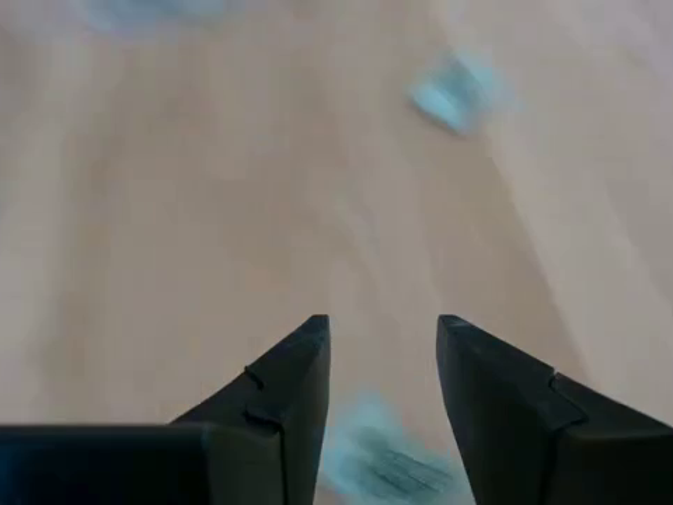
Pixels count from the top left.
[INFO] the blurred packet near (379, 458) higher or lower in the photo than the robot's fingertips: Lower
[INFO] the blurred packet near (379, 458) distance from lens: 15.1 cm
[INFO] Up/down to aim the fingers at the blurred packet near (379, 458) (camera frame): Down
